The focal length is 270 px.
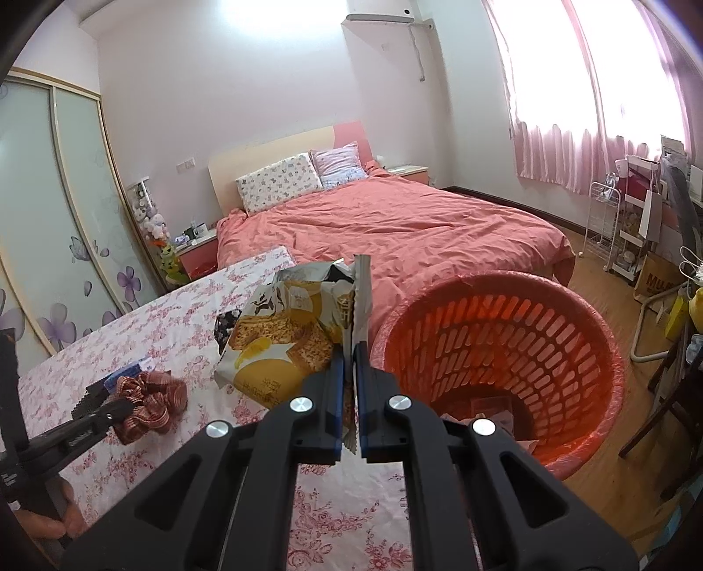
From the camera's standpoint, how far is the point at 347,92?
2162 mm

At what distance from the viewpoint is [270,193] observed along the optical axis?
6.739 ft

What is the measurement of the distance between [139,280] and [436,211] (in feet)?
7.61

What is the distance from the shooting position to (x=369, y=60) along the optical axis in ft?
6.73

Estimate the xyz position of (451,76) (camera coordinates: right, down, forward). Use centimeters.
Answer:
(112.5, -233.7, 216.1)

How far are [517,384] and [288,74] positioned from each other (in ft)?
9.06

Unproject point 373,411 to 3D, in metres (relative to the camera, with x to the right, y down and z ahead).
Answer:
(0.007, 0.037, 0.075)

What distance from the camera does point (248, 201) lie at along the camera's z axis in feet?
6.62

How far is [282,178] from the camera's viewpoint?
81.77 inches

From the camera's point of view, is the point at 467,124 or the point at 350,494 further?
the point at 467,124

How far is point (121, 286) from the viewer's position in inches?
58.05

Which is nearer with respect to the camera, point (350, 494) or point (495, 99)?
point (350, 494)

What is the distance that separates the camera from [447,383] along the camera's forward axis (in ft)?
1.38

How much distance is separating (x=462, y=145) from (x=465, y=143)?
0.06 m

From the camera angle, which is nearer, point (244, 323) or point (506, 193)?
point (244, 323)

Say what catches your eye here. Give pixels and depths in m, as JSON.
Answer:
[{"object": "orange trash basket", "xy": [571, 315], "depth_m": 0.252}, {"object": "pink bed", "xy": [395, 223], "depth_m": 1.251}]

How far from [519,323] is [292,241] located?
3.836ft

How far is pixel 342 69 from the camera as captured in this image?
202.1 centimetres
